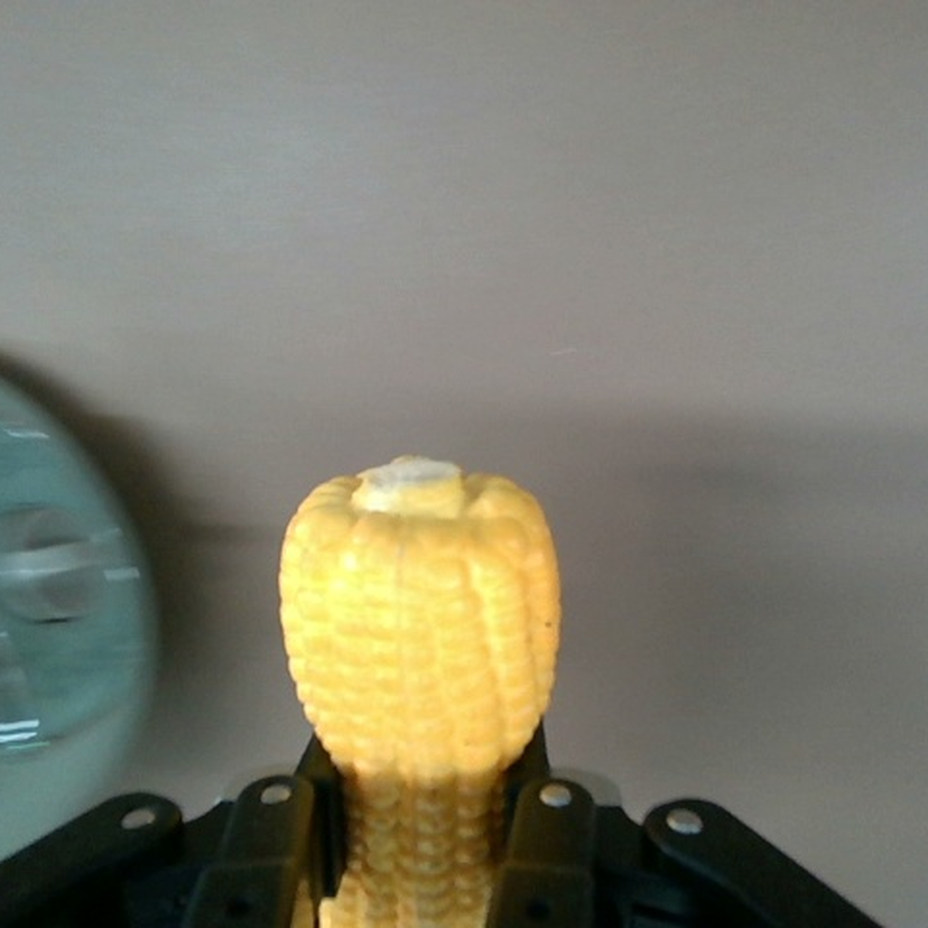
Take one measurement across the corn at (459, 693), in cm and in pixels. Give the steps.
True size ≈ 4.3 cm
Endpoints: (298, 693), (550, 693)
Size in pixels = 550 - 298 = 252 px
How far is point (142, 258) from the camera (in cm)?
30.8
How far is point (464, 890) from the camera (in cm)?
13.4
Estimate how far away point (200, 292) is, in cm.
31.1
